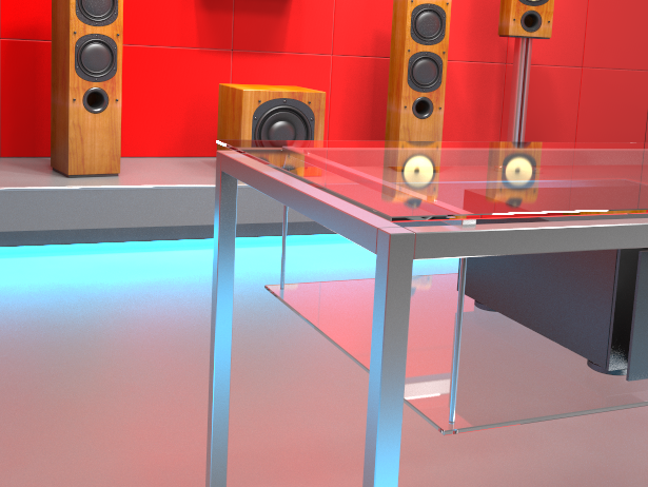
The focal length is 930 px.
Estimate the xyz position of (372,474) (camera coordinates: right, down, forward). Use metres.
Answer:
(0.04, 0.21, 0.86)

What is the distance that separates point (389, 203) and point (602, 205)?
8.8 inches

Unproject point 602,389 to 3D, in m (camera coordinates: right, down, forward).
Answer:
(0.30, 0.16, 1.01)

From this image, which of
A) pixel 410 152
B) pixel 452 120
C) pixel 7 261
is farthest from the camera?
pixel 452 120

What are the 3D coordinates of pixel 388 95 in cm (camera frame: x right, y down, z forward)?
(30, -69, 432)

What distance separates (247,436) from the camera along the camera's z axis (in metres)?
2.01

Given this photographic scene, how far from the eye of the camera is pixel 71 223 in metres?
3.42

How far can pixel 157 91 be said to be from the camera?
421 centimetres

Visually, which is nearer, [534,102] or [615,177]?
[615,177]

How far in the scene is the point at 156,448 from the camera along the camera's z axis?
194 centimetres

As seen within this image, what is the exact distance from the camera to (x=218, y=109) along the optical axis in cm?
405

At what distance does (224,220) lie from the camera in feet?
4.28

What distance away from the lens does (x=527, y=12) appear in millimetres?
4220

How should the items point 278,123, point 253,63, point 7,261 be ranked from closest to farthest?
1. point 7,261
2. point 278,123
3. point 253,63

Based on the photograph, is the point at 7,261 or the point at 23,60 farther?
the point at 23,60

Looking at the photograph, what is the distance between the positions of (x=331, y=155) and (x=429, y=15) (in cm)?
303

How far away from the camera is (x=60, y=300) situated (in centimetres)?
290

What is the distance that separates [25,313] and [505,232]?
2177 millimetres

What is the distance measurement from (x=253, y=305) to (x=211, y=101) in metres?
1.64

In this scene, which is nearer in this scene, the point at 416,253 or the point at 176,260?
the point at 416,253

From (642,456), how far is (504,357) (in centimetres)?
104

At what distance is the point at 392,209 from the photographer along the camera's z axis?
2.76 ft

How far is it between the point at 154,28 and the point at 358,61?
1009mm
